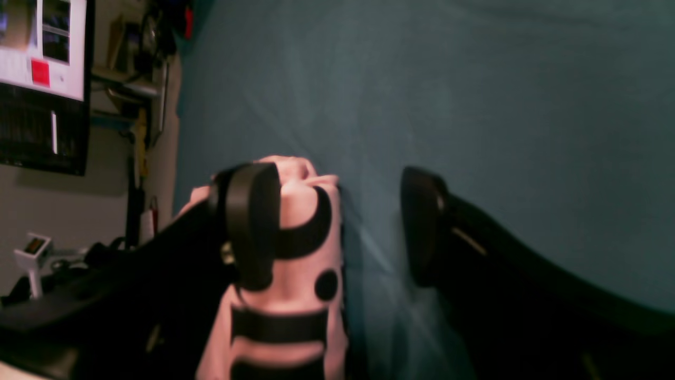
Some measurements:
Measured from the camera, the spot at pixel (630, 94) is 9.0 centimeters away.
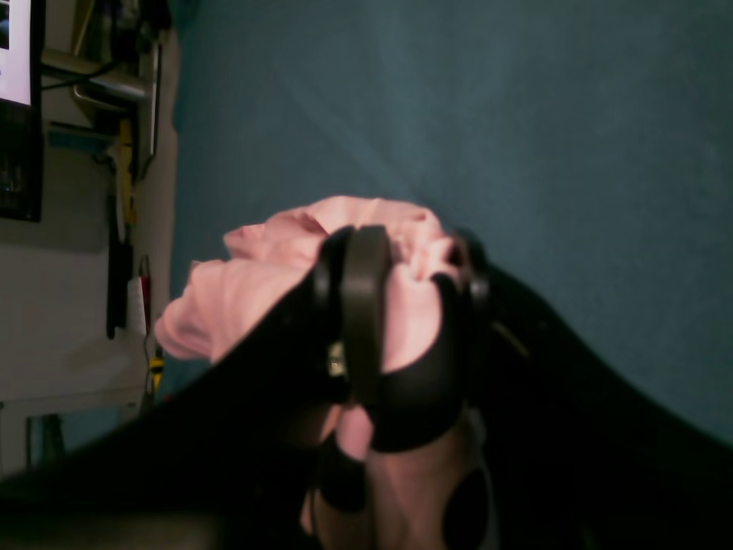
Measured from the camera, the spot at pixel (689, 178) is 8.8 centimeters away.
